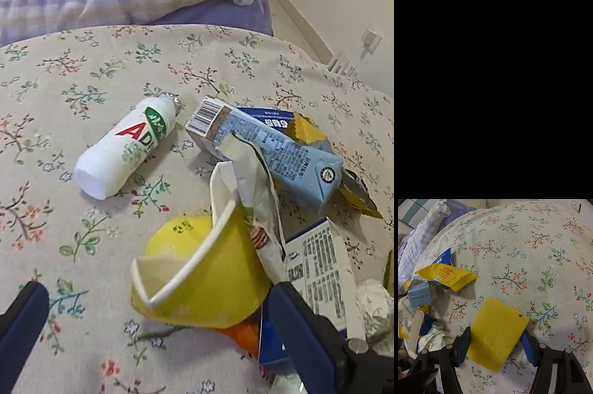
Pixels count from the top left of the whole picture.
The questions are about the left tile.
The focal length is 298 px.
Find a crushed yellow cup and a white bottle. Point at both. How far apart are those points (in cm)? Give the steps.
Crushed yellow cup: at (199, 284), depth ≈ 12.2 cm
White bottle: at (125, 146), depth ≈ 20.9 cm
Offset across the image ≈ 8.6 cm
Depth offset = 20.9 − 12.2 = 8.7 cm
Distance = √(offset across the image² + depth offset²) = √(8.6² + 8.7²) = 12.2 cm
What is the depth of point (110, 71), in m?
0.303
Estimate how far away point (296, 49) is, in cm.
38.1
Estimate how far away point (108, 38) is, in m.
0.325
